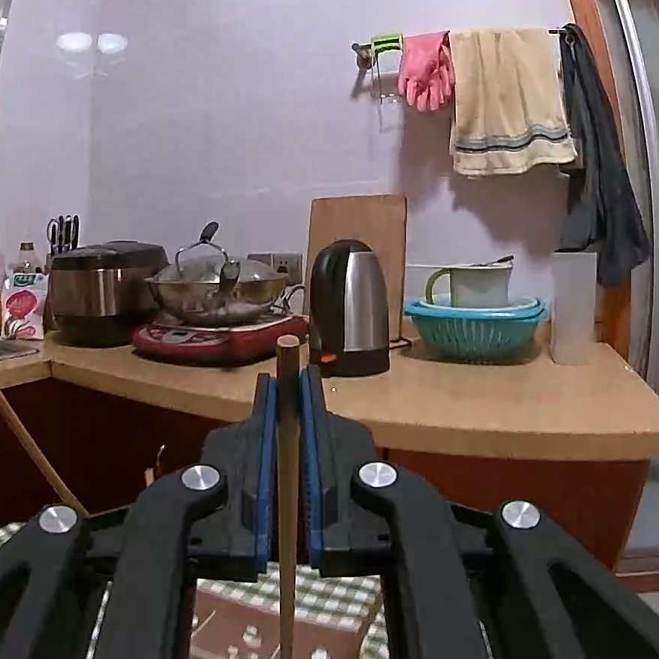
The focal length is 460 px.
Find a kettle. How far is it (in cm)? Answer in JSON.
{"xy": [347, 296], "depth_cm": 76.6}
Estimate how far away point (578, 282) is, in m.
0.73
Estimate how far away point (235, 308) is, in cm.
94.4
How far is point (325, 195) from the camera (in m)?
1.21
